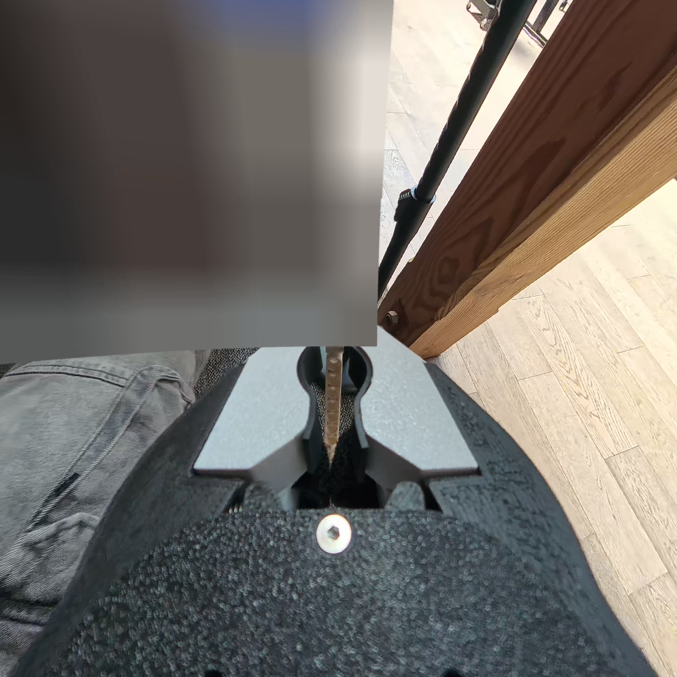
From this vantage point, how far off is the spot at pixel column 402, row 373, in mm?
91 millimetres
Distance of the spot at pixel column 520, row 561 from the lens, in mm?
46 millimetres
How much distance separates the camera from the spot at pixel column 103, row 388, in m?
0.287 metres
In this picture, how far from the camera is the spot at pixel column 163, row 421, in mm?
311 millimetres
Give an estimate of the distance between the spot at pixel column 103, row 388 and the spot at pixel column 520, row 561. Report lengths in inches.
14.1 inches
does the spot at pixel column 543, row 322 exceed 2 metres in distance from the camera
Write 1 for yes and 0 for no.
0
